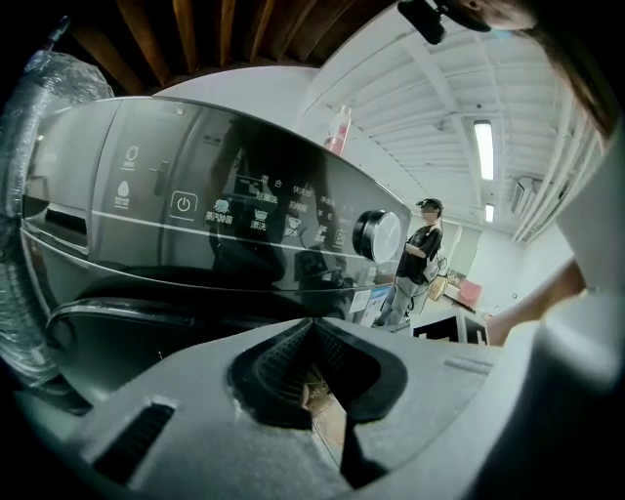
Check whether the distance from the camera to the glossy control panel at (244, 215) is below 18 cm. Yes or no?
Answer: Yes
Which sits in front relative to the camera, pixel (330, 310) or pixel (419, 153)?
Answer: Pixel (330, 310)
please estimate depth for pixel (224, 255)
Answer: Approximately 10 cm
